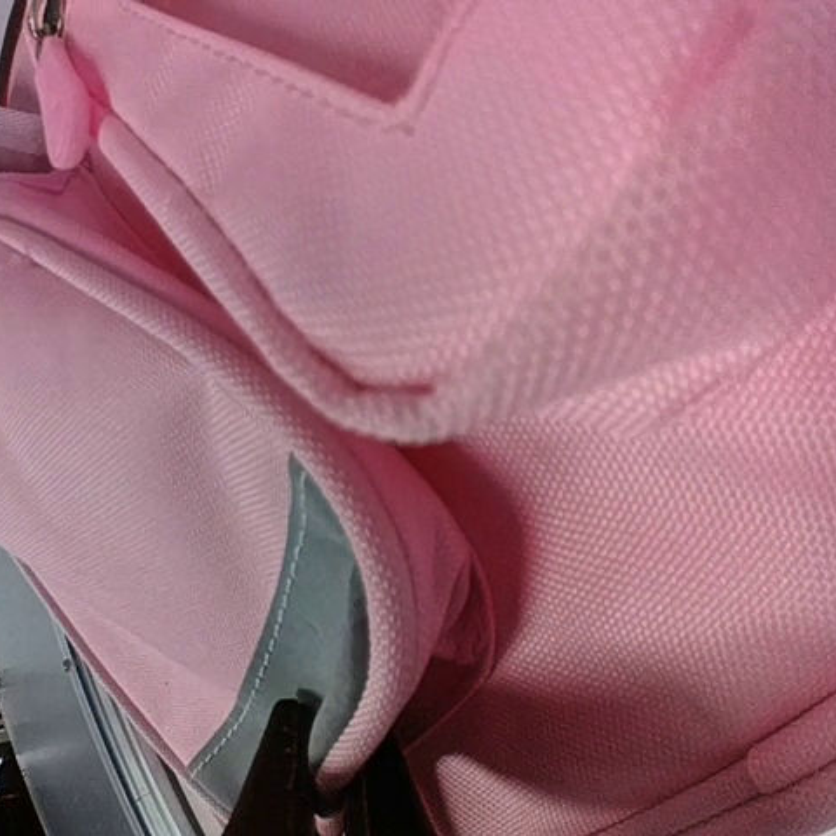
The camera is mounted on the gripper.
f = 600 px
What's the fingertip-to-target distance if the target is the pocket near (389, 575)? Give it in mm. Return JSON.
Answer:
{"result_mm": 41}
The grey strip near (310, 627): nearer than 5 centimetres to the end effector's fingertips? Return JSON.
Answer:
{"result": true}
